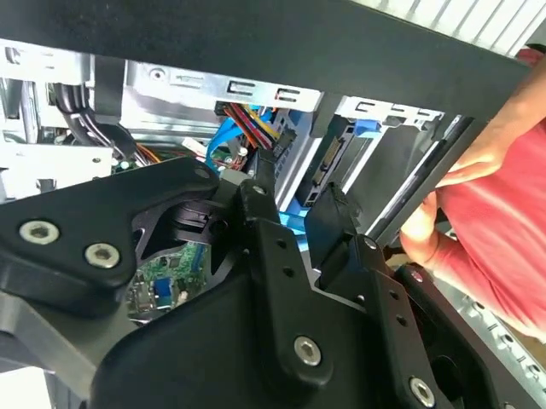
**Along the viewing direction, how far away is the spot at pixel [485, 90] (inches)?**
7.6in

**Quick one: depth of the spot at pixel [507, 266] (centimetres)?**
70.2cm

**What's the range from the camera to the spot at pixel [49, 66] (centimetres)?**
10.6cm

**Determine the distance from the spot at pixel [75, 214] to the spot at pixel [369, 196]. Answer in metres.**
0.258m

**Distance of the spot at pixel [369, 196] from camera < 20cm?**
Nope

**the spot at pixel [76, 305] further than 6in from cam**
Nope

